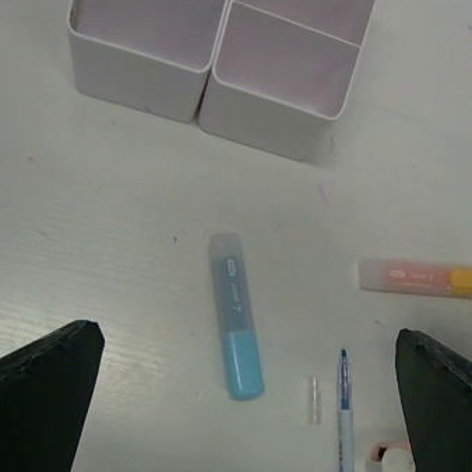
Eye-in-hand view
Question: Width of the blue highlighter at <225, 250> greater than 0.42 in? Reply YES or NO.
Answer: YES

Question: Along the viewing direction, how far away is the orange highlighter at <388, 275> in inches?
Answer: about 16.7 in

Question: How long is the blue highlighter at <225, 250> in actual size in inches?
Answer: about 4.7 in

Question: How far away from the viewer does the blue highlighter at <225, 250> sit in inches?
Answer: about 15.6 in

